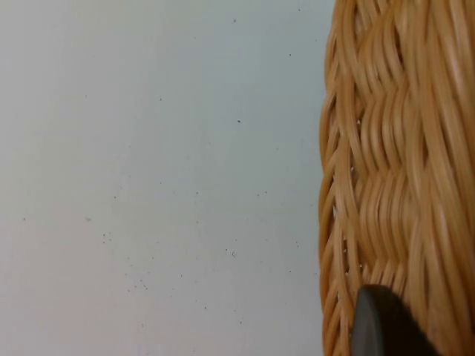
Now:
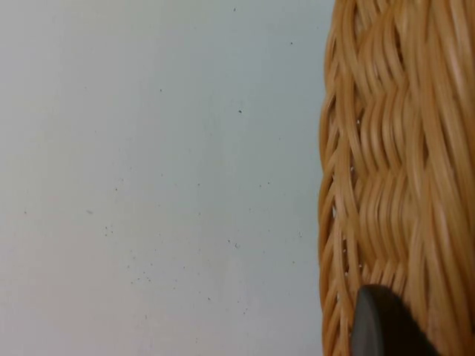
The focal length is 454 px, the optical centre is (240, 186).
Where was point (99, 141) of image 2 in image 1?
[99, 148]
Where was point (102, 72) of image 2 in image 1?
[102, 80]
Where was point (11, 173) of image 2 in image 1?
[10, 179]
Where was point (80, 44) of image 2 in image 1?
[81, 52]
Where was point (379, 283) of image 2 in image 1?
on the gripper
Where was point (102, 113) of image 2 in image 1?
[102, 120]
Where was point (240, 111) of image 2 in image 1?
[239, 120]
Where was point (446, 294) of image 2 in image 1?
on the gripper
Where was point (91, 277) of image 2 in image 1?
[88, 283]
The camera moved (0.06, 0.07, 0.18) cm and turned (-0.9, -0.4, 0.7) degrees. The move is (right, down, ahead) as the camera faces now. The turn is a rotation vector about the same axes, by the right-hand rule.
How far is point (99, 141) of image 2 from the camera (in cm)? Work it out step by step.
Same point in image 1: (99, 148)
Lens distortion: small
With the camera's turn undone = (99, 148) rotated by (0.9, 0.4, -0.7) degrees = (102, 143)
Disparity in x = 102 - 99 = 3 px, too small to triangulate
Estimated depth: about 25.9 cm
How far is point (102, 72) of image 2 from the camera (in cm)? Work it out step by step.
Same point in image 1: (102, 80)
Lens distortion: small
With the camera's turn undone = (102, 80) rotated by (0.9, 0.4, -0.7) degrees = (104, 74)
Disparity in x = 104 - 102 = 2 px, too small to triangulate
Estimated depth: about 26.5 cm
